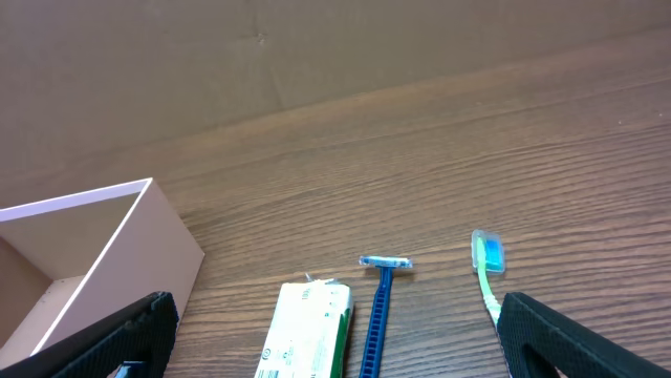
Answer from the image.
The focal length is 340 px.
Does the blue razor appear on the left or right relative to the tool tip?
right

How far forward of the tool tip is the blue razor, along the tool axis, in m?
0.160

